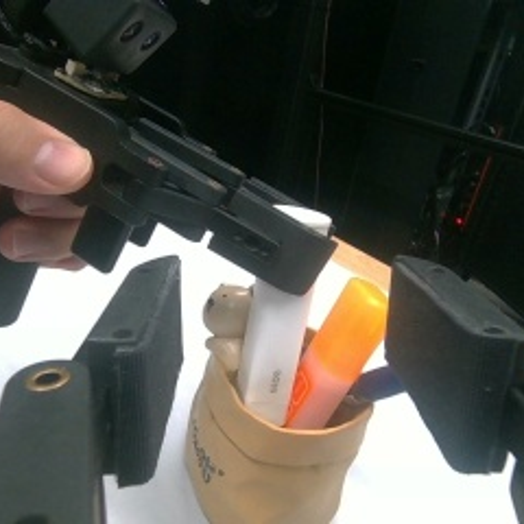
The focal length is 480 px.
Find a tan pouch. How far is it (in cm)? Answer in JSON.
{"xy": [265, 470], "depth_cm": 18.4}
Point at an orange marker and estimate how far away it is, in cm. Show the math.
Pixel: (343, 343)
Edge pixels: (310, 343), (358, 373)
Apparent size = sqrt((358 - 310)**2 + (373 - 343)**2) = 57 px
Real size ~ 2.2 cm
Distance from the camera = focal length * real size / apparent size = 480 * 2.2 / 57 = 18.5 cm
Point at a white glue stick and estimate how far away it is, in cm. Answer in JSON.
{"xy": [276, 328], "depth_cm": 18.0}
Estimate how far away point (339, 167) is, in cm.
152.8
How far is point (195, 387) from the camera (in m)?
0.30
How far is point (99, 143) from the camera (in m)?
0.14
